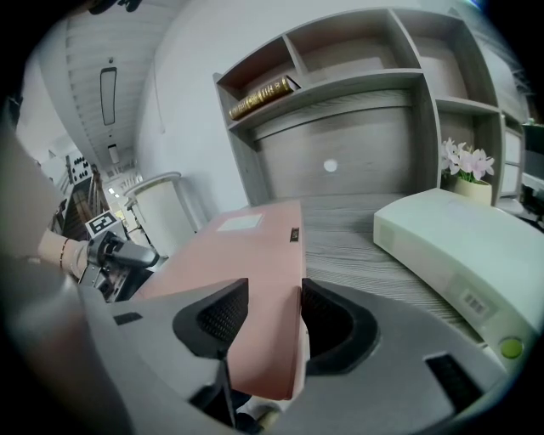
Operator: distance camera point (155, 230)
Robot: about 72.3 centimeters
Operator: distance camera point (372, 245)
Robot: about 18.4 centimeters
Operator: distance camera point (158, 170)
Robot: about 144.1 centimeters
Operator: distance camera point (200, 194)
Robot: about 102.3 centimeters
